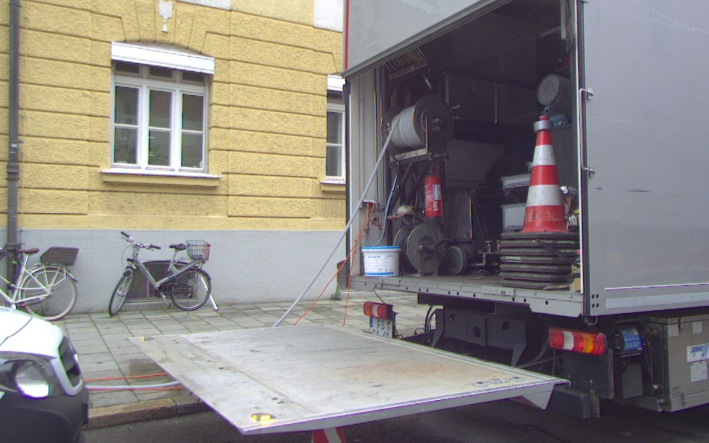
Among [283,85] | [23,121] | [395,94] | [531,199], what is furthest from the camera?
[283,85]

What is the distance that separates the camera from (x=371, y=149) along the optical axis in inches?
215

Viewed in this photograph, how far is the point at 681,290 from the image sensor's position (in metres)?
3.60

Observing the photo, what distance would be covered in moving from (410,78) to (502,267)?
236 centimetres

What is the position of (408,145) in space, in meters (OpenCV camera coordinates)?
(0.50, -0.69, 5.45)

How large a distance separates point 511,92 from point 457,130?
637mm

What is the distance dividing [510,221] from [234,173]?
641cm

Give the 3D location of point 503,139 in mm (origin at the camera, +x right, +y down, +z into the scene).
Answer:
(1637, -857, 6380)

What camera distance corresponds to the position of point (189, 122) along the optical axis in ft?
31.8

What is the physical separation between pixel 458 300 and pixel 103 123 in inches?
244

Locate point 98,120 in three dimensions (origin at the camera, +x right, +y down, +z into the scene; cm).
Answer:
(-377, -142, 833)

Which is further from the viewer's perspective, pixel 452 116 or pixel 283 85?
pixel 283 85

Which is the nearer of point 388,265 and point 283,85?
point 388,265

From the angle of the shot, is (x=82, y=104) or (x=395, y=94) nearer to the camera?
(x=395, y=94)

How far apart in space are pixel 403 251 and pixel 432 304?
1.75 ft

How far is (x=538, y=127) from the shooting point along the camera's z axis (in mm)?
3651

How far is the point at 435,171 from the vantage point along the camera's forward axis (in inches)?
212

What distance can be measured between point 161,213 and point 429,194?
512 cm

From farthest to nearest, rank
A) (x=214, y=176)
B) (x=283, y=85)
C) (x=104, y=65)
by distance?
(x=283, y=85)
(x=214, y=176)
(x=104, y=65)

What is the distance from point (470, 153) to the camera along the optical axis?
20.1 ft

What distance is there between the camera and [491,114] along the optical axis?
569 centimetres

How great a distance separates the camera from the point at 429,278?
4.24 metres

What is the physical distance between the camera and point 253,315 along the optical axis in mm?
8393
